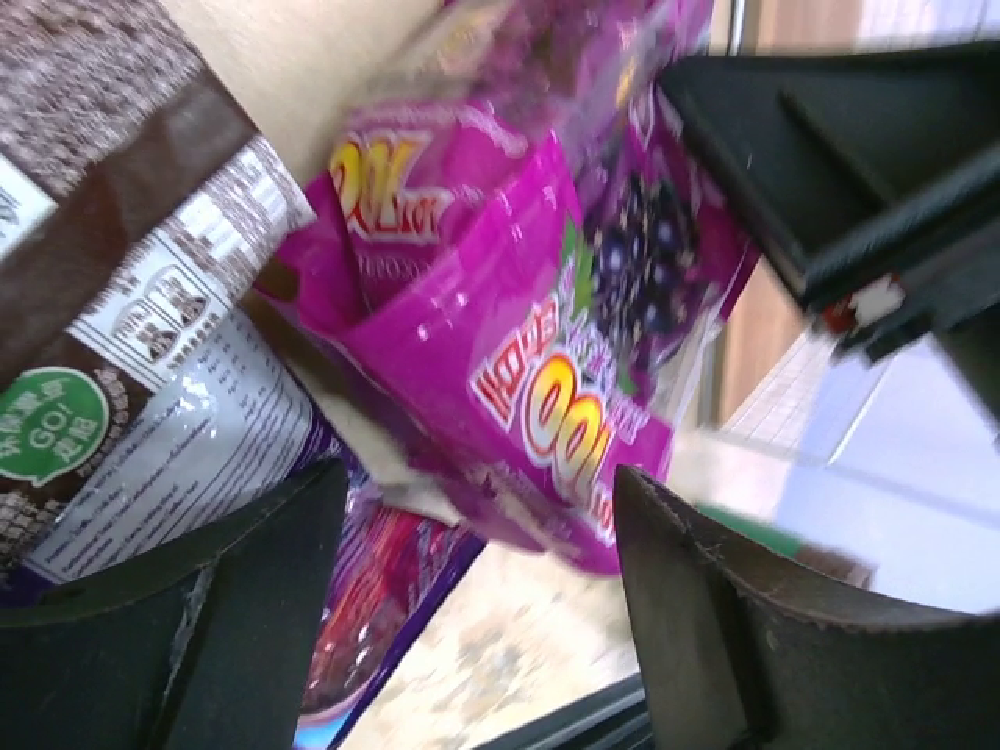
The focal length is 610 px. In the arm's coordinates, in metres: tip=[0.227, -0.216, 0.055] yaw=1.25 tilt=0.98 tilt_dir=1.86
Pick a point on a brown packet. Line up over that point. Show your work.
Brown packet: pixel (147, 199)
Where the gripper would land: (476, 480)
Offset right in the picture ≈ -0.061 m
Offset up in the picture ≈ 0.068 m
Picture right, in the arm's axes = (cos(yaw), sin(yaw)) = (cos(1.25), sin(1.25)) = (0.315, 0.949)
Picture up, in the arm's axes = (-sin(yaw), cos(yaw)) = (-0.949, 0.315)
Move = offset right * picture right + offset up * picture up = -0.061 * (0.315, 0.949) + 0.068 * (-0.949, 0.315) = (-0.084, -0.036) m
New position = tip + move = (0.227, -0.216) + (-0.084, -0.036) = (0.143, -0.252) m
Distance to move = sqrt((-0.084)^2 + (-0.036)^2) = 0.091 m
Lined up already (within 0.02 m)? 0.091 >= 0.02, so no
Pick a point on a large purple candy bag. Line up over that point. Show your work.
Large purple candy bag: pixel (525, 269)
Where the gripper would land: (476, 480)
Offset right in the picture ≈ -0.005 m (measured parallel to the ground, though from here the point appears right of the landing spot)
Offset up in the picture ≈ 0.054 m
Picture right, in the arm's axes = (cos(yaw), sin(yaw)) = (cos(1.25), sin(1.25)) = (0.315, 0.949)
Picture up, in the arm's axes = (-sin(yaw), cos(yaw)) = (-0.949, 0.315)
Move = offset right * picture right + offset up * picture up = -0.005 * (0.315, 0.949) + 0.054 * (-0.949, 0.315) = (-0.053, 0.012) m
New position = tip + move = (0.227, -0.216) + (-0.053, 0.012) = (0.174, -0.204) m
Distance to move = sqrt((-0.053)^2 + 0.012^2) = 0.054 m
Lined up already (within 0.02 m)? 0.054 >= 0.02, so no
